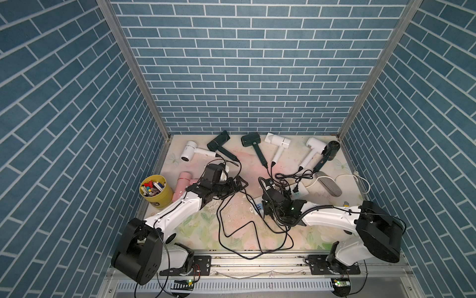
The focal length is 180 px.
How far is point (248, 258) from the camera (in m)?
0.776
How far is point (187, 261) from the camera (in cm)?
65.2
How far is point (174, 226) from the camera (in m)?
0.504
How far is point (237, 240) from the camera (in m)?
0.819
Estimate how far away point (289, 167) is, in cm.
107.1
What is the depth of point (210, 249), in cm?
81.4
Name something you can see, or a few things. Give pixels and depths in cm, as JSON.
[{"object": "dark green dryer angled nozzle", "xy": [216, 144], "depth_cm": 111.4}, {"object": "dark green dryer right corner", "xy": [329, 152], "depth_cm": 106.8}]
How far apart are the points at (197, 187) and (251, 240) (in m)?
0.379
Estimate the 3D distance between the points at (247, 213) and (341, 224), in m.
0.492
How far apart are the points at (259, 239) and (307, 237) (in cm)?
21.8
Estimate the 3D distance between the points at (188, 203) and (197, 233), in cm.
35.9
